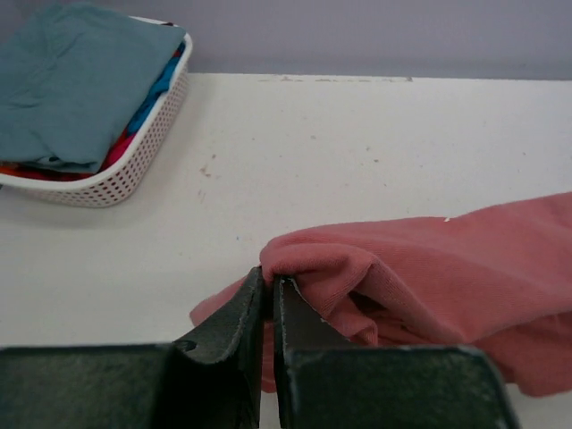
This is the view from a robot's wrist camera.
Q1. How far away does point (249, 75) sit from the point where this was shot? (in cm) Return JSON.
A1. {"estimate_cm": 64.8}

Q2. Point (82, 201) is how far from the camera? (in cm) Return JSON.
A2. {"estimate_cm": 46.5}

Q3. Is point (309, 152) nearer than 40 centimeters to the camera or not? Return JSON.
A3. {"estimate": false}

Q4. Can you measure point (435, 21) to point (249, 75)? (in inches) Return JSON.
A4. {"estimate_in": 13.3}

